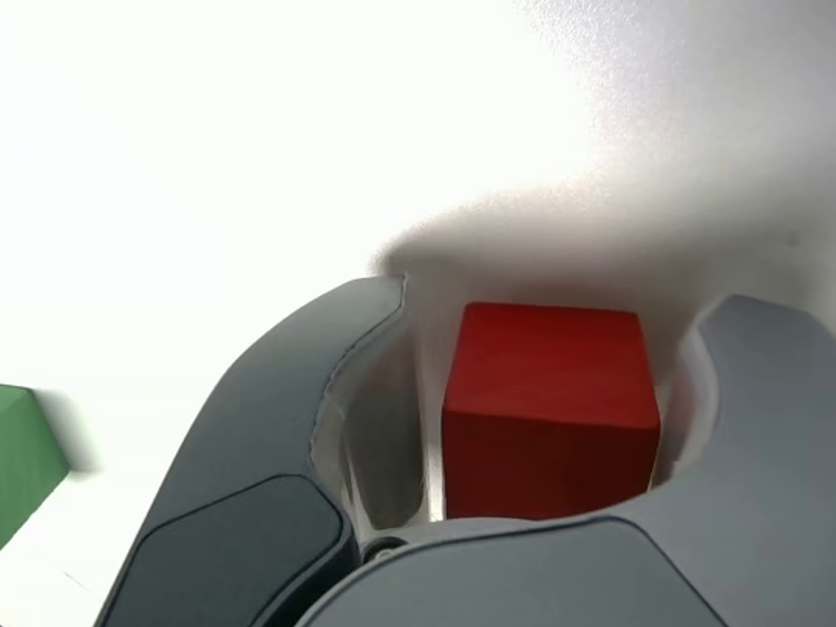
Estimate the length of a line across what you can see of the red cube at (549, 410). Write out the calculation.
Real span ≈ 3.8 cm
Edge pixels: (444, 410), (657, 410)
Apparent span = 657 − 444 = 213 px
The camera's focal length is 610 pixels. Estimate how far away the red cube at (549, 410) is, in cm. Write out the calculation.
Depth = focal length × real span / apparent span = 610 × 3.8 / 213 = 10.9 cm
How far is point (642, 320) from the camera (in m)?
0.139
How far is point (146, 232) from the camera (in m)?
0.155
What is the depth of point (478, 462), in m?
0.114
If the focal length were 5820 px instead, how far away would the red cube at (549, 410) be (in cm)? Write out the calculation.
Depth = focal length × real span / apparent span = 5820 × 3.8 / 213 = 103.8 cm
